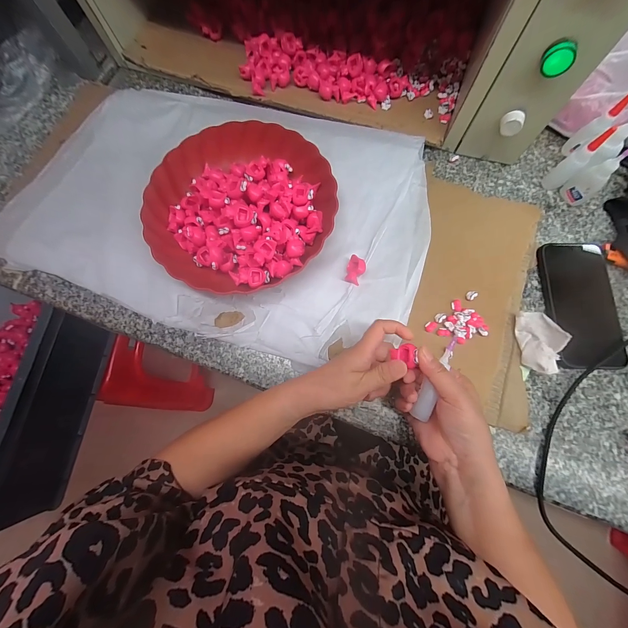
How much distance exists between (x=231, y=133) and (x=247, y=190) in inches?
4.02

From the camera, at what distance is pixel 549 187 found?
406mm

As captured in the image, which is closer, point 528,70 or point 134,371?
point 528,70

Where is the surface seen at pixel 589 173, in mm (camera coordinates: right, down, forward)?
(362, -184, 365)

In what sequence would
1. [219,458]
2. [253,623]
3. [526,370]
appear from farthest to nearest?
1. [526,370]
2. [219,458]
3. [253,623]

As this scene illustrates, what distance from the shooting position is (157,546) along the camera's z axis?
0.630 ft

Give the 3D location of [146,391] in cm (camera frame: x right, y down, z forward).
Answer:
(-45.7, 21.1, 75.9)

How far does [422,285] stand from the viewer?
36.4 centimetres

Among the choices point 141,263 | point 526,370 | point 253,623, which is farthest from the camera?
point 141,263

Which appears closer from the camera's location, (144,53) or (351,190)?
(351,190)

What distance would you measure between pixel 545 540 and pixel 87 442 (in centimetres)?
155.0

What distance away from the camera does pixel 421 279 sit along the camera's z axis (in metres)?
0.37

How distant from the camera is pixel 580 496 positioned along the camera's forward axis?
1.019 ft

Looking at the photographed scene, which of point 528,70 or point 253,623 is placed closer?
point 253,623

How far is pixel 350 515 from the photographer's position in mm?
221

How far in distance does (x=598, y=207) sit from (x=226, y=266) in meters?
0.53

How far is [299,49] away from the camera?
42.9 centimetres

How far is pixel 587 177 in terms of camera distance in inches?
14.51

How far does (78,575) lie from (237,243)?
301 millimetres

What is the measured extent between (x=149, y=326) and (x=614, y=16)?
1.883ft

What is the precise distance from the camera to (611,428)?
327 mm

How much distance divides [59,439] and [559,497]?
31.15 inches

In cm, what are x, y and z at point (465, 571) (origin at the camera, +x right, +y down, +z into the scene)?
(11.0, 18.6, 20.1)
